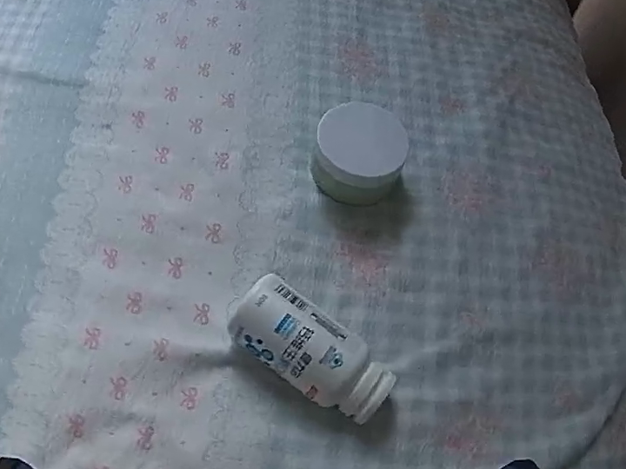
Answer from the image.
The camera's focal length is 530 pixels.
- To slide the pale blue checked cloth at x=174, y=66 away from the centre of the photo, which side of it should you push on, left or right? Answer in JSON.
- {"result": "right"}
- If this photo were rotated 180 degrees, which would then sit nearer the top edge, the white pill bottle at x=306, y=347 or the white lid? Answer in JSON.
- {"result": "the white pill bottle"}
